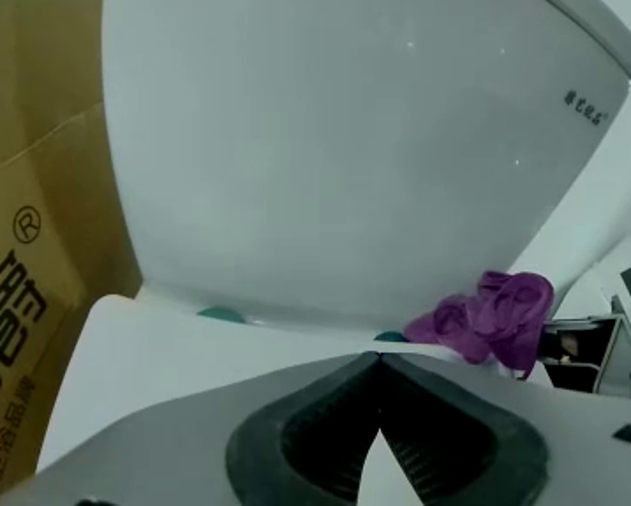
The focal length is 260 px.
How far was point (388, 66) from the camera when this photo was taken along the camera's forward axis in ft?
0.359

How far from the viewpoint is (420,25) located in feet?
0.304

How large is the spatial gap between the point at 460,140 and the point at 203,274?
0.731 feet

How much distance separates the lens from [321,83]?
0.397 ft

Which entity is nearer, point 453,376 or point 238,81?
point 453,376

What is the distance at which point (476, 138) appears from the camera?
0.422 feet

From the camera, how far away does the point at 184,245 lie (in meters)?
0.212

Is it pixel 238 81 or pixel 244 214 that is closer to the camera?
pixel 238 81

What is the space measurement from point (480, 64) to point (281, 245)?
0.175 m

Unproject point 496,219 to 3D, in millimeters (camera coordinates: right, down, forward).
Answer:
(135, -23, 168)

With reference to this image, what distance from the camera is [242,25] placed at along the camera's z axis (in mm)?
104

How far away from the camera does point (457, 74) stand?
106 mm

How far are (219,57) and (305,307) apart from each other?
0.203m

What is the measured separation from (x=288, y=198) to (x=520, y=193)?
0.542 ft

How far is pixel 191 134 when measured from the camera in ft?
0.489

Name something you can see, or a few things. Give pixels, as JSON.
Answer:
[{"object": "cloth", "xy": [492, 316]}]

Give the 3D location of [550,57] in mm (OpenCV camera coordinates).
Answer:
(124, -107, 85)

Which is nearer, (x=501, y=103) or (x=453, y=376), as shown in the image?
(x=453, y=376)
